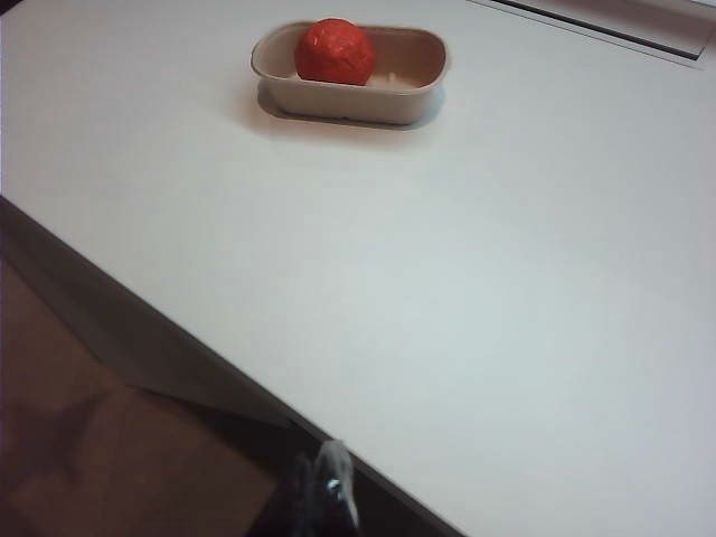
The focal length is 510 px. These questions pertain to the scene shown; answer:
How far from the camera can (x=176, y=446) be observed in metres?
1.118

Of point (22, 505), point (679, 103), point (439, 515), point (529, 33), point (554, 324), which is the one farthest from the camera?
point (22, 505)

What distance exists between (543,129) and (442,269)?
0.205 m

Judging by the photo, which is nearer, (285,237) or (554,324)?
(554,324)

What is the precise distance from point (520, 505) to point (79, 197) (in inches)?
16.60

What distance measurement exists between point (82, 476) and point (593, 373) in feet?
3.681

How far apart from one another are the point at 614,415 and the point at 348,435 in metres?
0.167

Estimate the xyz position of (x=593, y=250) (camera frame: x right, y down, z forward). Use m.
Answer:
(0.180, -0.013, 0.402)

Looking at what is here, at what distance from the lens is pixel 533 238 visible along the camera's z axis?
411mm

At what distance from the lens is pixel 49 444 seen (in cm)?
112.7

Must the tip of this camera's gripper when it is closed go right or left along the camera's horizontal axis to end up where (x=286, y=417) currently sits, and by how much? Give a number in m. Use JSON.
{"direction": "left", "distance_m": 0.041}

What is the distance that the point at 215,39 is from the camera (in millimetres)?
612

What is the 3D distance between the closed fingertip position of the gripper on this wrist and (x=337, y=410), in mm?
235

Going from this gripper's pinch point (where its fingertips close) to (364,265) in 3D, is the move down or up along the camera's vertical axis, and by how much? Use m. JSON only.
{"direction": "up", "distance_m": 0.038}

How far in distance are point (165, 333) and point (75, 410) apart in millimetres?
978

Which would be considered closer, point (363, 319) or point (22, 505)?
point (363, 319)

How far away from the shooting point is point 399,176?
1.508 ft

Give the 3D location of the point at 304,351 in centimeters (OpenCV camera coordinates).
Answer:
(-4.1, 5.9, 35.1)

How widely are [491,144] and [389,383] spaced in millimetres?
264

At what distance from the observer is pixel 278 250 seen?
1.338 feet

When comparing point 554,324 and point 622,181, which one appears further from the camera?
point 622,181

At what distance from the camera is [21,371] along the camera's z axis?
4.057 ft

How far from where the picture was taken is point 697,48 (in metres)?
0.583

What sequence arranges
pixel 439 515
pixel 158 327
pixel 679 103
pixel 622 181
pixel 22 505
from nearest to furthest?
pixel 439 515, pixel 158 327, pixel 622 181, pixel 679 103, pixel 22 505

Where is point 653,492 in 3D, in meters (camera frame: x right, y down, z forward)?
(0.166, 0.129, 0.292)

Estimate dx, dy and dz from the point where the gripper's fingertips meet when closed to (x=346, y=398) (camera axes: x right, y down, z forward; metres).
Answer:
(-0.003, 0.048, 0.234)

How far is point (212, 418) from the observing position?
115.5 centimetres
